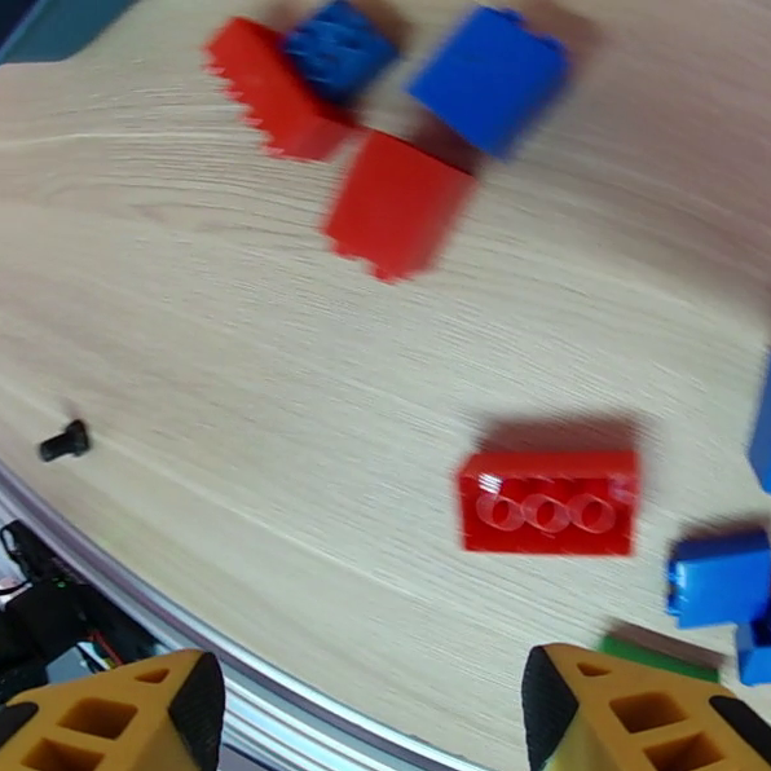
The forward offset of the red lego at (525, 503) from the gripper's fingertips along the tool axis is 8.4 centimeters.
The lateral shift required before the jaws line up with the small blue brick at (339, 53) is 1.1 centimeters left.
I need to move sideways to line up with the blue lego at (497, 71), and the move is 3.6 centimeters right.
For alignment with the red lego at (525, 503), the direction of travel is right.
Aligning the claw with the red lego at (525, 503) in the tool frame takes 5.2 centimeters right and 2.4 centimeters down.
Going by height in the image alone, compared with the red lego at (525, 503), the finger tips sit lower.
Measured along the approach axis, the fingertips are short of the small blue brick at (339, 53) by 13.9 centimeters.
